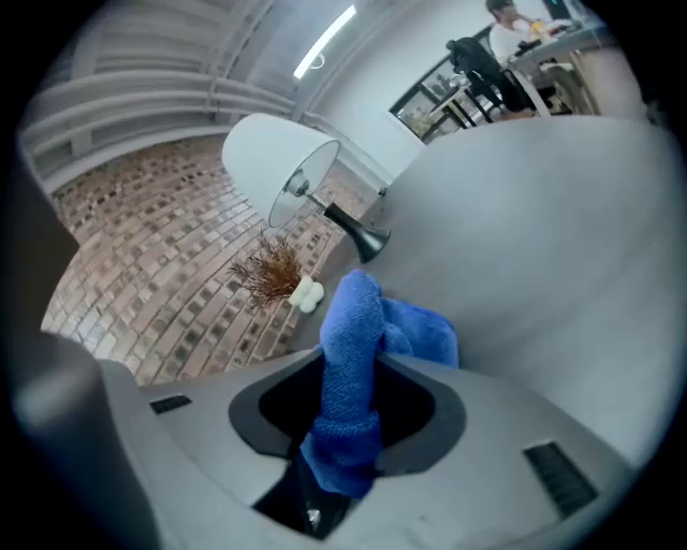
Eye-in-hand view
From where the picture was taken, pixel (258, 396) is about 5 centimeters away.
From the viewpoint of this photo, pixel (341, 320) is 10 centimeters away.
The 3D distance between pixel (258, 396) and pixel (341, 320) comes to 6 centimeters.
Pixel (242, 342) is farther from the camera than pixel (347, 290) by 41 centimeters.
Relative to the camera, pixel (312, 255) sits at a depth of 100 centimeters.
